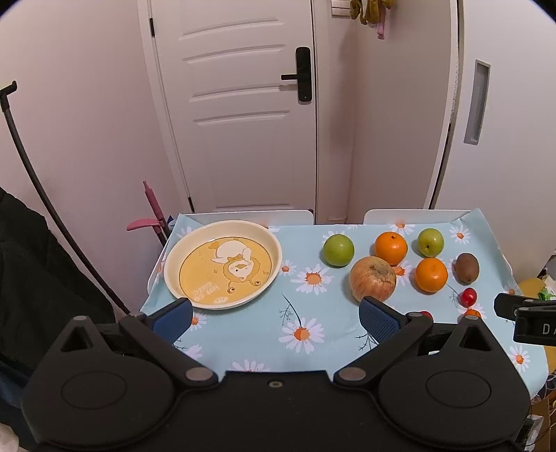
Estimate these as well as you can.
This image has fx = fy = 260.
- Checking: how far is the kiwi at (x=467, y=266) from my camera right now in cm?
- 36.4 cm
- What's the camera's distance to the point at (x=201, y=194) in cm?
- 149.3 cm
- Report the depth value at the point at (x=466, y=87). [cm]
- 35.3 cm
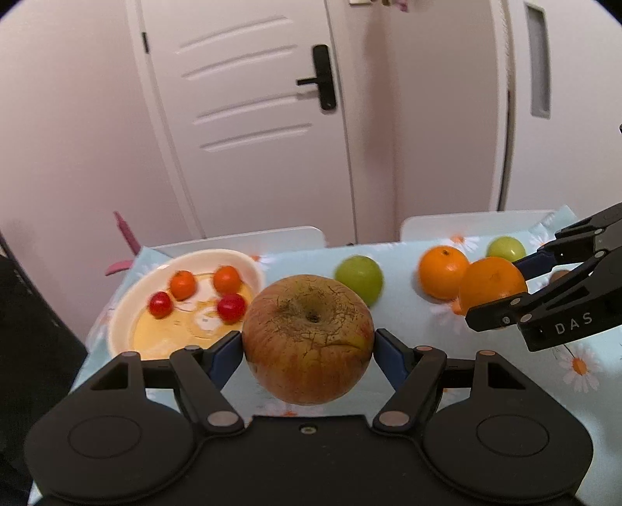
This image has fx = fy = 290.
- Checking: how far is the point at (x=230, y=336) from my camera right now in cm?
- 12.9 cm
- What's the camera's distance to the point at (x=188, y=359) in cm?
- 9.1 cm
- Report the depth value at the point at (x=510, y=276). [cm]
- 17.3 cm
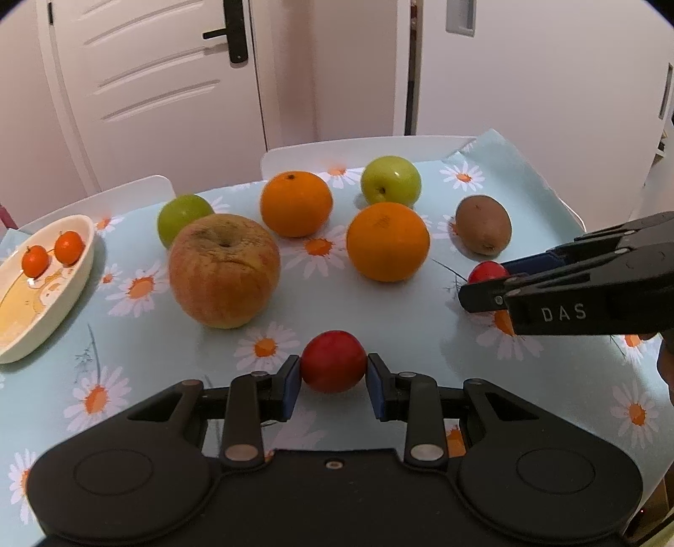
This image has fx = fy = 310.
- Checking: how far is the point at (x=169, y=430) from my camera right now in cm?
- 6.4 cm
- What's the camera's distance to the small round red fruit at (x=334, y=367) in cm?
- 13.9 cm
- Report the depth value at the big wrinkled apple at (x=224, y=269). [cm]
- 15.7 cm
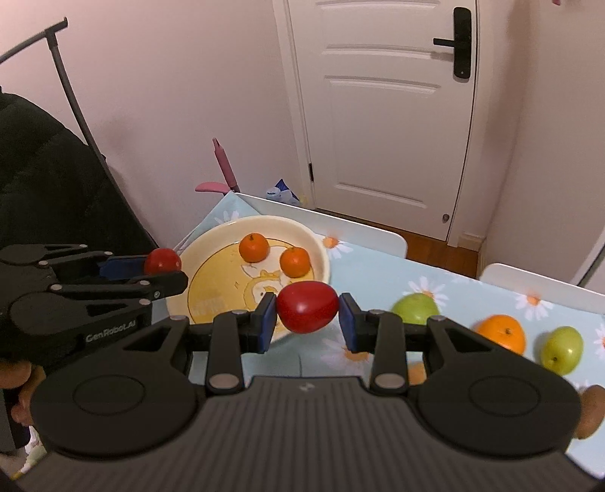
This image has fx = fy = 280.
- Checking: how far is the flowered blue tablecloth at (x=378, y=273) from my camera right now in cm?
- 33.4 cm
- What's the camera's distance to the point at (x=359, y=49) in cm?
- 93.2 cm
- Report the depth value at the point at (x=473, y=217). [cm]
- 115.8 cm
